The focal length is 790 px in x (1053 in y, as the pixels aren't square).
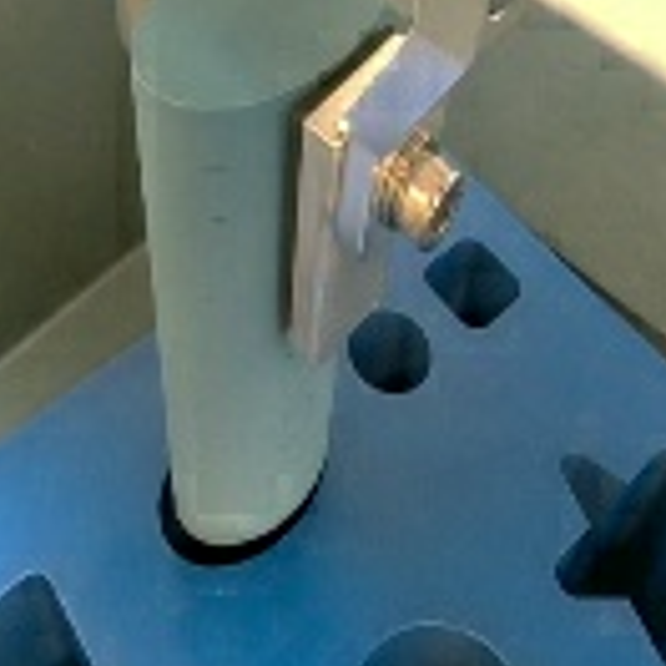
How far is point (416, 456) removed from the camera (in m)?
0.20

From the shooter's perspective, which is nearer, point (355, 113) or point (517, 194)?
point (355, 113)

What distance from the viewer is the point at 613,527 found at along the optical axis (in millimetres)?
215

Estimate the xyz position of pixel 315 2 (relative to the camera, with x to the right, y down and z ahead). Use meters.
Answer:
(-0.003, -0.038, 0.123)

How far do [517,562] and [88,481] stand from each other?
105mm

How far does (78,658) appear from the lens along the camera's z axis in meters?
0.18

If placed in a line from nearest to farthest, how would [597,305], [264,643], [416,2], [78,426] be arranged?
1. [416,2]
2. [264,643]
3. [78,426]
4. [597,305]

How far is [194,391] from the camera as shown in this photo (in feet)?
0.49

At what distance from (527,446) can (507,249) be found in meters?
0.05

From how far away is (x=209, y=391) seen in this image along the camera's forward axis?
14.8cm

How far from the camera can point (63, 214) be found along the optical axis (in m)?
0.27

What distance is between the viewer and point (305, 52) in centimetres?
11.6

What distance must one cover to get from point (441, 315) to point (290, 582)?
7.7 centimetres

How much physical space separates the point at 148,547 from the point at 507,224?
0.436 feet

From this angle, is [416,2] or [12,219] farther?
[12,219]

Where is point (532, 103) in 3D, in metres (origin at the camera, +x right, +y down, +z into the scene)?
(0.074, -0.065, 0.314)

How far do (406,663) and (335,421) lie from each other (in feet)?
0.16

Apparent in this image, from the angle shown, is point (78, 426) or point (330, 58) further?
point (78, 426)

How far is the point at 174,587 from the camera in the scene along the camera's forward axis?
17.8 cm

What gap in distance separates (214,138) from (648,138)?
22.5cm

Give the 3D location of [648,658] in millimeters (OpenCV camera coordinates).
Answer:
(69, 55, 182)

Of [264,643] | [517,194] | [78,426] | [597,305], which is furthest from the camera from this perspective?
[517,194]

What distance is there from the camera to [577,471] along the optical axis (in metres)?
0.21
